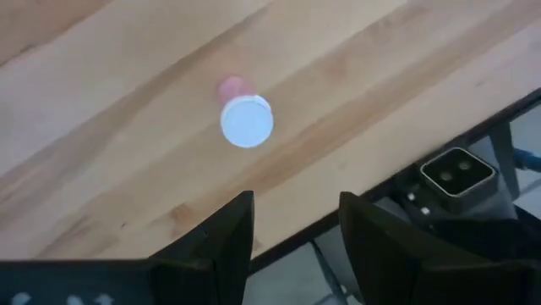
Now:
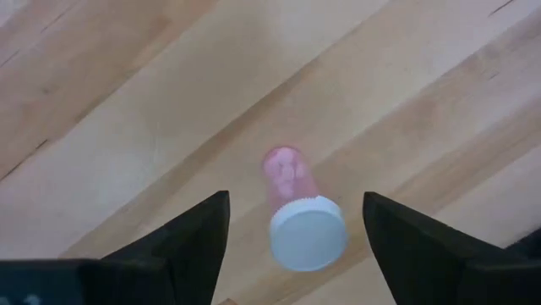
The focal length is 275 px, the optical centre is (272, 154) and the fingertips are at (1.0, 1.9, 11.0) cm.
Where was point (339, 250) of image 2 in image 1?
[268, 132]
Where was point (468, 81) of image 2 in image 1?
[371, 42]
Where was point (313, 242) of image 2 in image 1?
[251, 124]
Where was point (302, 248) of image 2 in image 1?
[243, 128]
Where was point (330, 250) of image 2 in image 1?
[263, 130]
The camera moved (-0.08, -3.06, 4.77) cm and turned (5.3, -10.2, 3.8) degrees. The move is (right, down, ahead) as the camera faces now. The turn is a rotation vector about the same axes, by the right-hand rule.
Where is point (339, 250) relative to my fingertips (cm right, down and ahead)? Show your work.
In image 1: (268, 132)
Lens distortion: small
Corrected for the turn = (268, 132) rotated by (-5.3, 10.2, -3.8) degrees = (317, 156)
Shift in y = 156 - 250 = -94 px
Pixels from centre = 156 - 154 = 2 px
Depth = (focal length * move down - pixels from centre * move ahead) / shift = (275 * (-3.06) - 2 * 4.77) / (-94) = (-841.5 - 9.54) / (-94) = -851.04 / (-94) = 9.1 cm
Right of the camera = (x - centre x) * depth / focal length = (339 - 272) * 9.1 / 275 = 2.2 cm
Down from the camera = (y - centre y) * depth / focal length = (250 - 154) * 9.1 / 275 = 3.2 cm
From the fingertips = (right, down, depth) - fingertips = (2.2, 3.2, 9.1) - (1.0, 1.9, 11.0) = (1.2, 1.3, -1.9) cm
Between the fingers? yes
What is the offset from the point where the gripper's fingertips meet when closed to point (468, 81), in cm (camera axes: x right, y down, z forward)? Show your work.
In image 1: (371, 42)
Lens distortion: small
Corrected for the turn = (371, 42) rotated by (-5.3, 10.2, -3.8) degrees = (418, 55)
Shift in x = 418 - 468 = -50 px
Pixels from centre = 418 - 272 = 146 px
Depth = (focal length * move right - pixels from centre * move ahead) / shift = (275 * (-0.08) - 146 * 4.77) / (-50) = (-22 - 696.42) / (-50) = -718.42 / (-50) = 14.4 cm
Right of the camera: about 10.4 cm
Down from the camera: about -3.9 cm
From the fingertips = (right, down, depth) - fingertips = (10.4, -3.9, 14.4) - (1.0, 1.9, 11.0) = (9.4, -5.8, 3.4) cm
Between the fingers? no
